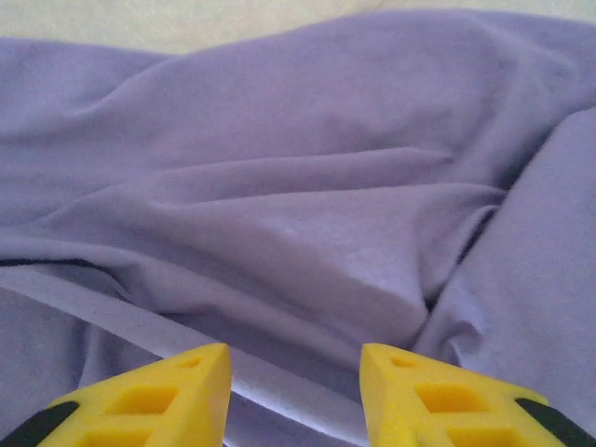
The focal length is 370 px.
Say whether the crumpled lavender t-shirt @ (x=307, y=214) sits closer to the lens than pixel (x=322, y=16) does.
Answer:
yes
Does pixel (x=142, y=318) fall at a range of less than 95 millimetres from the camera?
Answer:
no
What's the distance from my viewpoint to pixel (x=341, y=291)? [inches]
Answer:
6.4 inches
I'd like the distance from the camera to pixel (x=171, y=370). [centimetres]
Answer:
7.5 centimetres
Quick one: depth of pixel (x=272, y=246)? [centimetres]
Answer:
16.1 centimetres
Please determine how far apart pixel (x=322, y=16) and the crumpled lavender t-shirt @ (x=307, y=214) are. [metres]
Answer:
0.114 metres
